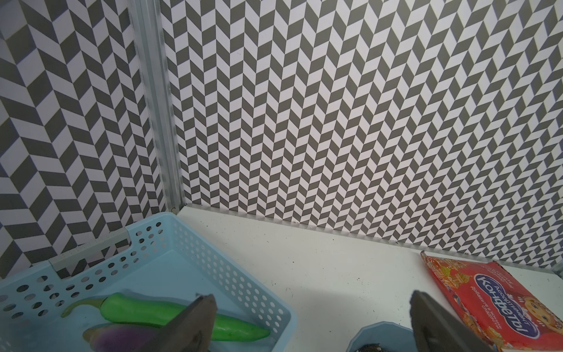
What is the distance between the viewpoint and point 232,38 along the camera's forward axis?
352mm

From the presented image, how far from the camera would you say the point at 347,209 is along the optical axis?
0.53 metres

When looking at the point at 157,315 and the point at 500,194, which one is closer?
the point at 157,315

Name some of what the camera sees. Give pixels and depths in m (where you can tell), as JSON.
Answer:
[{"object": "green pepper", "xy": [171, 314]}, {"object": "purple eggplant", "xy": [122, 337], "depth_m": 0.246}]

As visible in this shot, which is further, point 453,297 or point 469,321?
point 453,297

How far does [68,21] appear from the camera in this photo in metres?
0.24

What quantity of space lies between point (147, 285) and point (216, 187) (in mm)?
240

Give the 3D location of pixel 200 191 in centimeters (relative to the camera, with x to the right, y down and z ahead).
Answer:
(-24.5, 1.9, 52.1)

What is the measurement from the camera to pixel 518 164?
0.44 meters

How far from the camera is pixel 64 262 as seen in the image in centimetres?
25.8

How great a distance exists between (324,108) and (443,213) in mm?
411

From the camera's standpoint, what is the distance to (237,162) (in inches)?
18.66

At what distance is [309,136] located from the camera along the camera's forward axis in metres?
0.43

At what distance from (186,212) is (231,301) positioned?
256mm

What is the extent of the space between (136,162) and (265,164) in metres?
0.26

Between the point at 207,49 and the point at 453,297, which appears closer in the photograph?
the point at 207,49

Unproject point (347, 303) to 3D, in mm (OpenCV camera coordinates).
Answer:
(109, 225, 397)

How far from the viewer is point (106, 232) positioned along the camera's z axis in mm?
359
